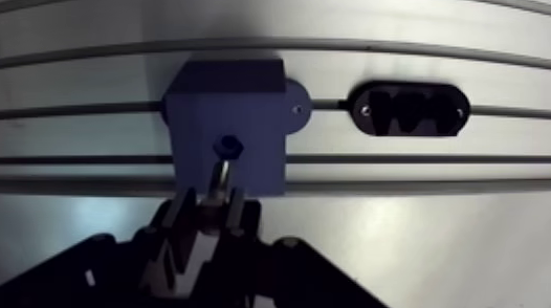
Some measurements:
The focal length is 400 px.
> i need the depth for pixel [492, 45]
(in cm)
Roughly 28.9 cm.
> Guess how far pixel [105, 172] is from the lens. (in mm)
Roughly 348 mm.
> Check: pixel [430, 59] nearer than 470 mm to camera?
Yep.
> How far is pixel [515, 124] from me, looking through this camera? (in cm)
Roughly 32.5 cm.
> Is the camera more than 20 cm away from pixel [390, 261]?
Yep.
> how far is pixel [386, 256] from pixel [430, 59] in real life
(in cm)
Roughly 20.1 cm.
